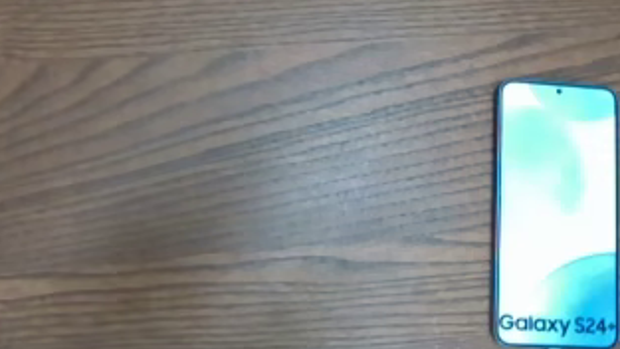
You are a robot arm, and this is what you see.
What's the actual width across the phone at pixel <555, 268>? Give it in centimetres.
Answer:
7.5 cm.
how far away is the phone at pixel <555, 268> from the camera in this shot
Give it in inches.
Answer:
14.9 in.
